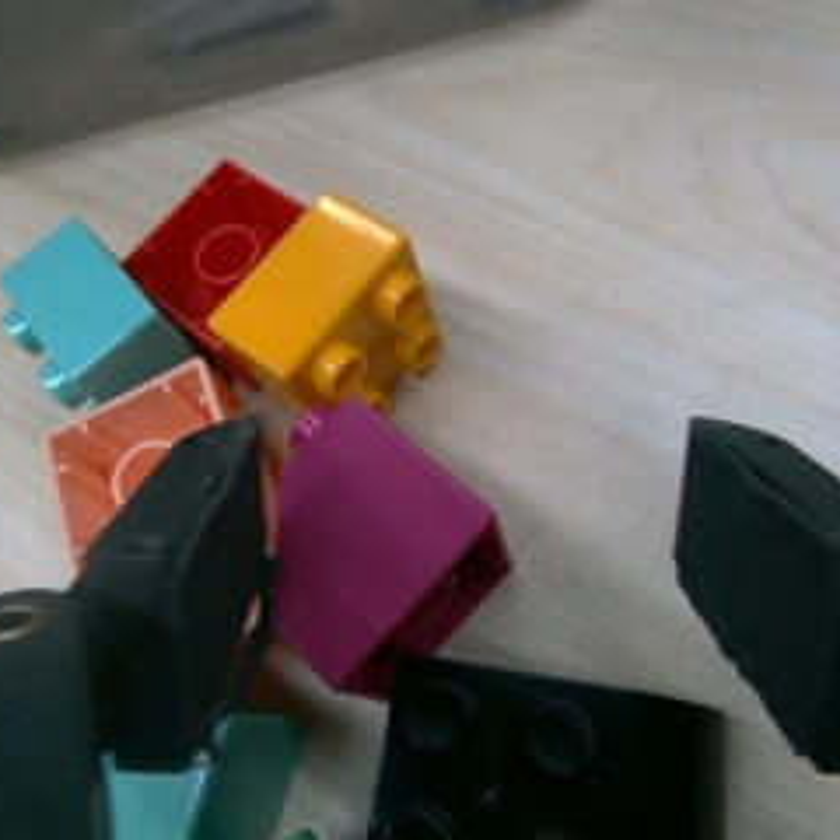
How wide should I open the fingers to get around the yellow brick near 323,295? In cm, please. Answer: 3.3 centimetres
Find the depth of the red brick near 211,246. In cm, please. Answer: 14.6 centimetres
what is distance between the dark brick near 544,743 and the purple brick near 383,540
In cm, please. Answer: 3.5 centimetres
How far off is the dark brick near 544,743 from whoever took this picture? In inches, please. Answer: 3.9 inches
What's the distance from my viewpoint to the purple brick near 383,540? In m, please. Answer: 0.095 metres
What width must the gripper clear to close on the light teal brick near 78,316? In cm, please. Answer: 2.0 centimetres
